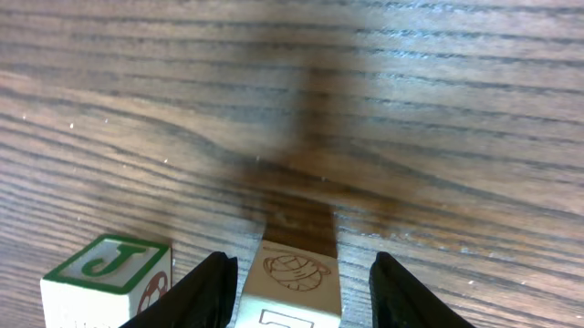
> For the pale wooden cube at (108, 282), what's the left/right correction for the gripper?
Probably 60mm to the left.
